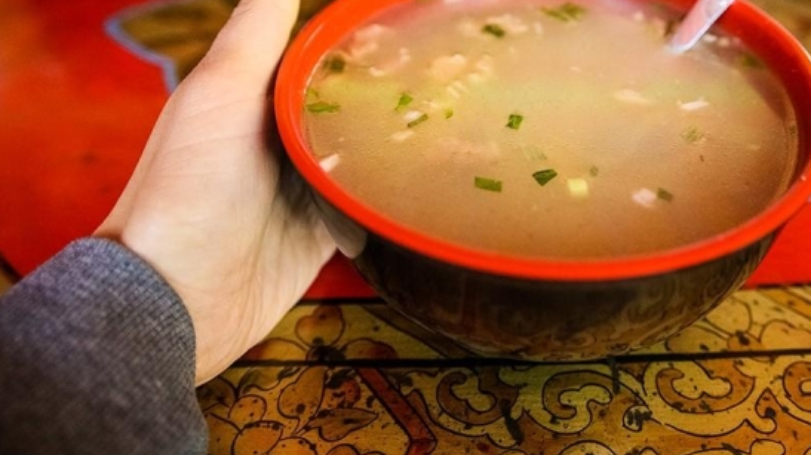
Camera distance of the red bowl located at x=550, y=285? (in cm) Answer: 21.6 cm.
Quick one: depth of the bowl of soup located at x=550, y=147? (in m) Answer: 0.277 m.
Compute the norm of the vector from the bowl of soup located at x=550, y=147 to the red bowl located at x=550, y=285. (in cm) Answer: 6.8 cm.
